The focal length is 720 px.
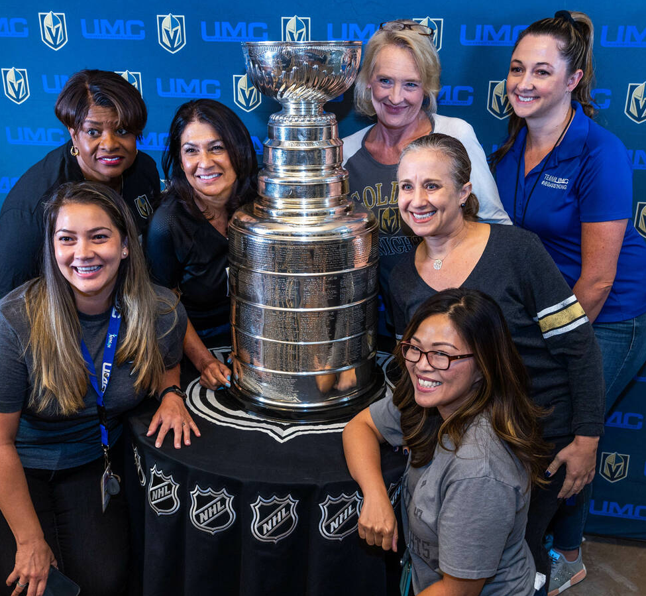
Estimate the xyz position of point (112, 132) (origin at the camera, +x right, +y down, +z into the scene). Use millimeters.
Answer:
(-603, -473, 2058)

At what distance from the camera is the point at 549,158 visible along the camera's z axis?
6.74 ft

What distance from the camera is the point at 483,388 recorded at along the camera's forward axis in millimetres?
1451

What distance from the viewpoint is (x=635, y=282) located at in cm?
216

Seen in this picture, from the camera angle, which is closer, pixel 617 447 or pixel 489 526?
pixel 489 526

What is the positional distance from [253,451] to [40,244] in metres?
0.83

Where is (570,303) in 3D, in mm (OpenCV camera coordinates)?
(571, 13, 1664)

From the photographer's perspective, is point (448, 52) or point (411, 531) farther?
point (448, 52)

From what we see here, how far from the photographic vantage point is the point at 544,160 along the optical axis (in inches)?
81.3

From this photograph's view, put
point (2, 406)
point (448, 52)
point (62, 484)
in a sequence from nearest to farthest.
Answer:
1. point (2, 406)
2. point (62, 484)
3. point (448, 52)

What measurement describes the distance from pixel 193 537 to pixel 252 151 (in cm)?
104

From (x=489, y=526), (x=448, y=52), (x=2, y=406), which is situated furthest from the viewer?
(x=448, y=52)

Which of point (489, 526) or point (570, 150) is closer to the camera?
point (489, 526)

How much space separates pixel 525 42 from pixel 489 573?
1.41 m

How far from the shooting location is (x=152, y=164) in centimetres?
245

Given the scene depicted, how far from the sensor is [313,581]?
63.3 inches

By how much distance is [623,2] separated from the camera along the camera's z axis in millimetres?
2236

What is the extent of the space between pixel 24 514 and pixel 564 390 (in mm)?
1398

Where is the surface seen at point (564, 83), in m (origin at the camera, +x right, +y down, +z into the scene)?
(0.67, -0.59, 2.01)

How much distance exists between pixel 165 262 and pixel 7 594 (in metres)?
1.03

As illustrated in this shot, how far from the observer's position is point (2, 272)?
6.45ft

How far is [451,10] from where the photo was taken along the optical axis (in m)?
2.34

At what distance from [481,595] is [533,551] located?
396 millimetres
